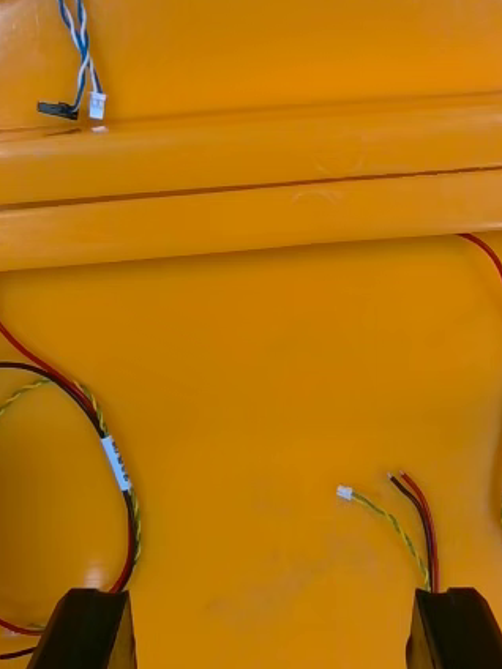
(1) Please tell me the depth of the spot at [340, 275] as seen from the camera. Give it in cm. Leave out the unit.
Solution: 22.3
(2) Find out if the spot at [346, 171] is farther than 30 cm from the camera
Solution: Nope.
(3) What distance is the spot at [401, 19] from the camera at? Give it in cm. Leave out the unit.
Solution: 19.6
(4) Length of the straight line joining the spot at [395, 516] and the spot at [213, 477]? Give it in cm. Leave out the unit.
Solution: 7.5
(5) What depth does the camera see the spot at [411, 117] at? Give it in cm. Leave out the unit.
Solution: 14.5
